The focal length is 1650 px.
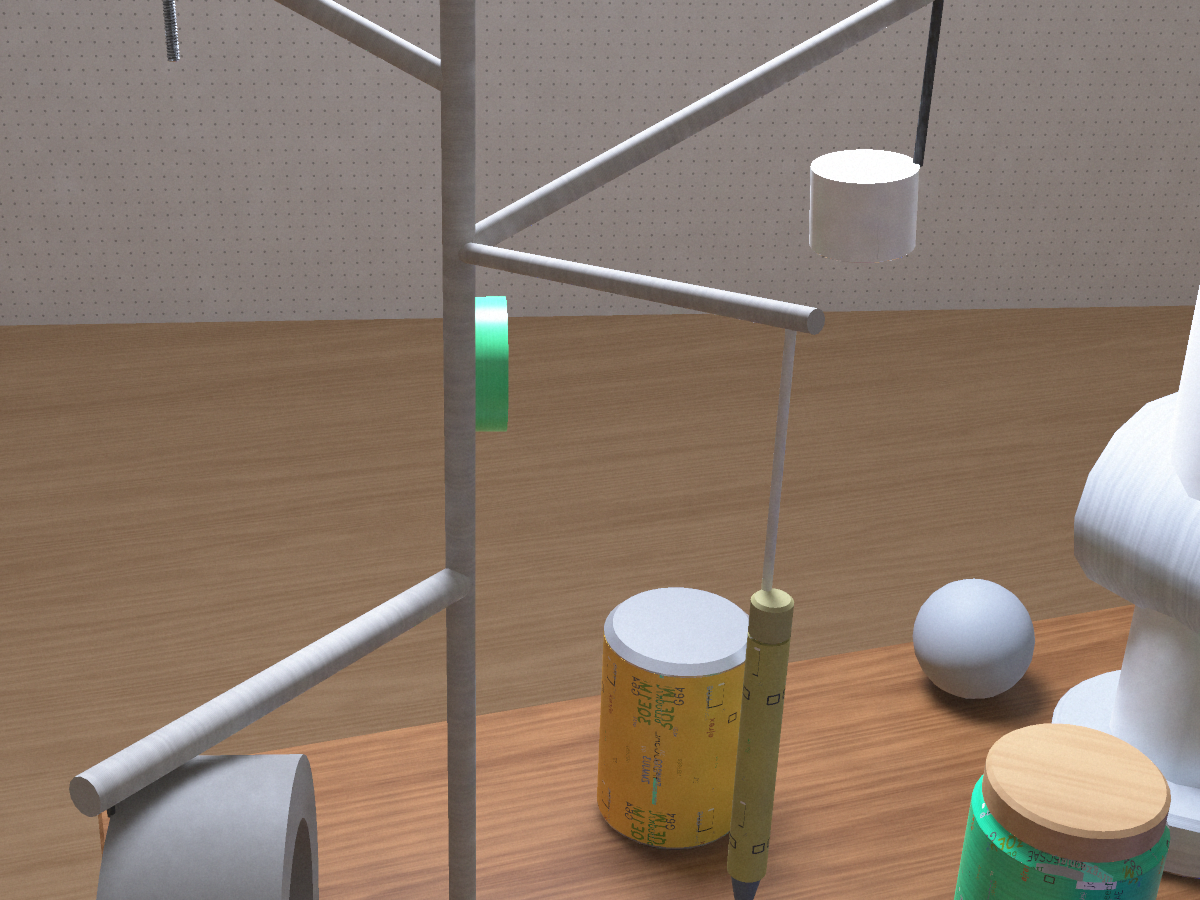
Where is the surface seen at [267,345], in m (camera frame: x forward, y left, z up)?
(3.111, 0.625, 0.197)

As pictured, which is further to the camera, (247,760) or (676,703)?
(676,703)

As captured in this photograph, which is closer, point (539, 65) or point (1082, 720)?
point (1082, 720)

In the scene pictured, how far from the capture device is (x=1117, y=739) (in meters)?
0.66

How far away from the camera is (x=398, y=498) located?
260.4cm

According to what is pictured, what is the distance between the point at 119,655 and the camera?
2.20 meters

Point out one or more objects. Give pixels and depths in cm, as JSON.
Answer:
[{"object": "jar", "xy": [1065, 819], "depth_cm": 61.3}, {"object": "ball", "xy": [973, 638], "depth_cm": 89.3}]

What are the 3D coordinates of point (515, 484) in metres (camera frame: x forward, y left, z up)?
(2.658, 0.136, -0.055)

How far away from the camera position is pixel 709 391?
9.829 ft

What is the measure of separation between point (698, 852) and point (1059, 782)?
0.752 feet

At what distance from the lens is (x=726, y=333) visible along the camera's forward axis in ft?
10.62

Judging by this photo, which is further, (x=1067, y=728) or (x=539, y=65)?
(x=539, y=65)

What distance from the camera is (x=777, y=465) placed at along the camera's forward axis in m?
0.44

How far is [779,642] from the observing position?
45.1 cm

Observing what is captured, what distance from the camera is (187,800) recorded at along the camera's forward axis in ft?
1.50

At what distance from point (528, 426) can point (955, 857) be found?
2.07 meters

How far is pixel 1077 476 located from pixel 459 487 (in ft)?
7.70

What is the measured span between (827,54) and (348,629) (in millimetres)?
243
